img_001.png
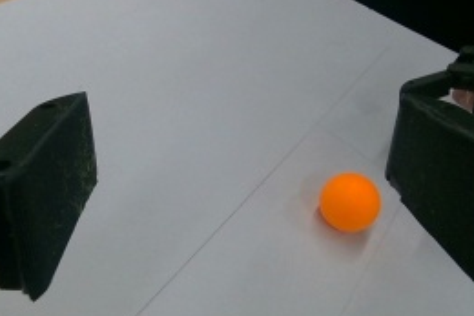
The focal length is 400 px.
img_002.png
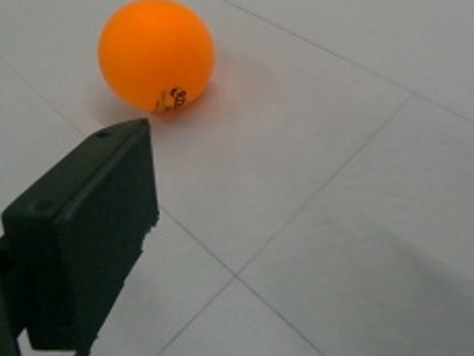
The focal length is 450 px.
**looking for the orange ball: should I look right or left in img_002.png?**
left

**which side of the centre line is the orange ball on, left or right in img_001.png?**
right

